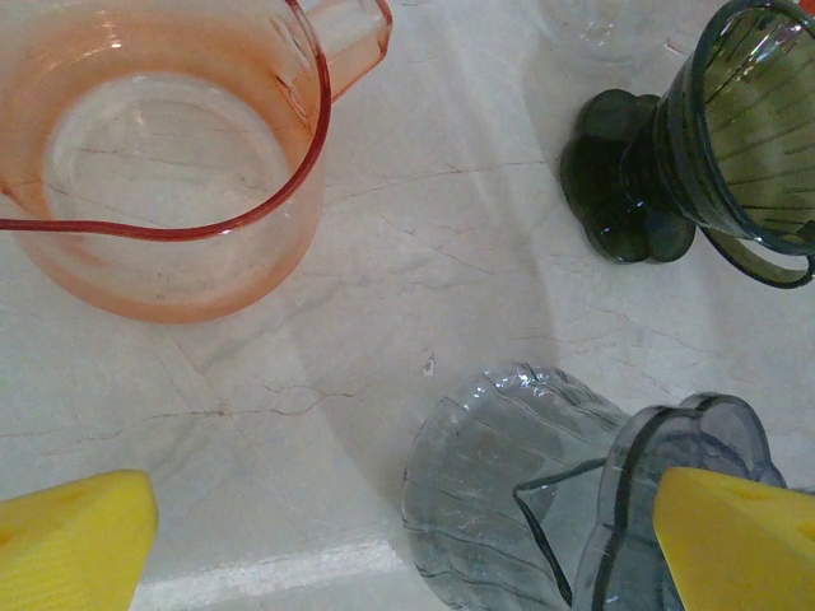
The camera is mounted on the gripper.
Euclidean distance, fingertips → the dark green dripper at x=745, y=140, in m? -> 0.255m
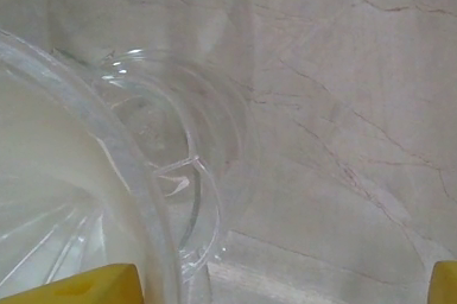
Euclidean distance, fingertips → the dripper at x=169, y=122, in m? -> 0.177m
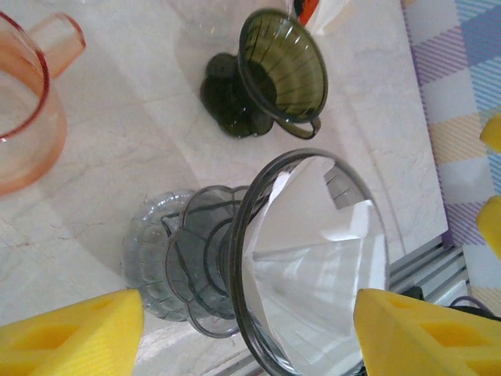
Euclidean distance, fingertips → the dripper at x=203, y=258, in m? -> 0.092m
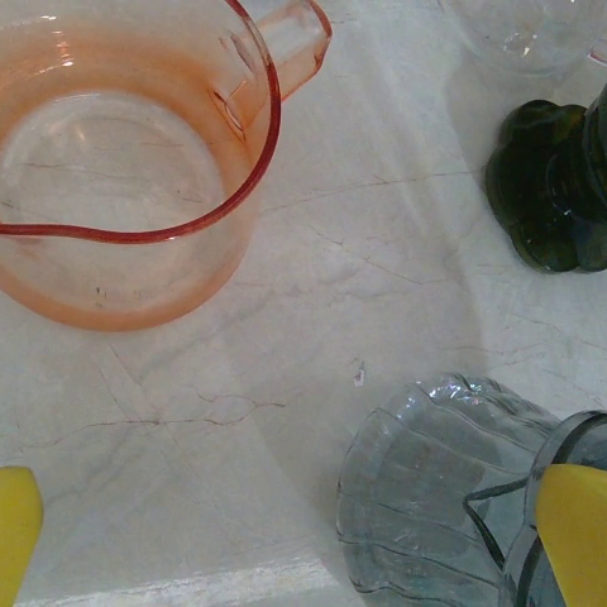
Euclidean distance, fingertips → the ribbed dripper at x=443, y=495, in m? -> 0.088m
